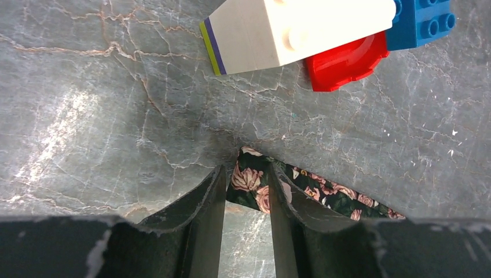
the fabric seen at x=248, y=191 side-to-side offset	Right: 0.1 centimetres
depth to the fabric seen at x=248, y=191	16.7 centimetres
